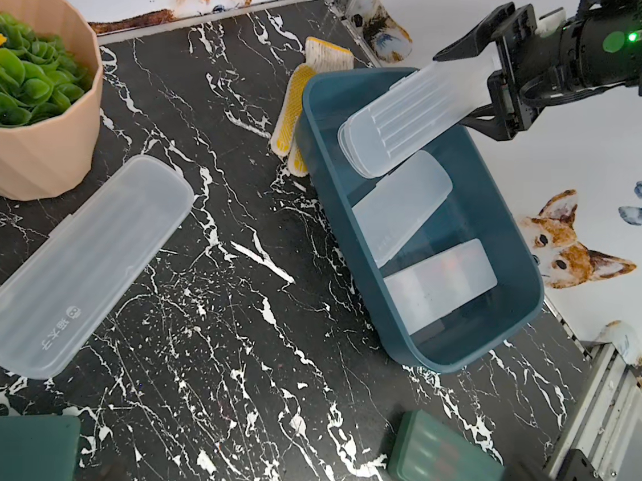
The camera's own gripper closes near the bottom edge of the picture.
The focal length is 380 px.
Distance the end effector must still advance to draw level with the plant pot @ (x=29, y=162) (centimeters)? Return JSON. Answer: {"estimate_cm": 22.6}
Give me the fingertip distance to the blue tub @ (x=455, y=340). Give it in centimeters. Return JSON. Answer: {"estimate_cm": 40.5}
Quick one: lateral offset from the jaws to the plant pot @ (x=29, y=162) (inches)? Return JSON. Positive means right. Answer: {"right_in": -8.6}
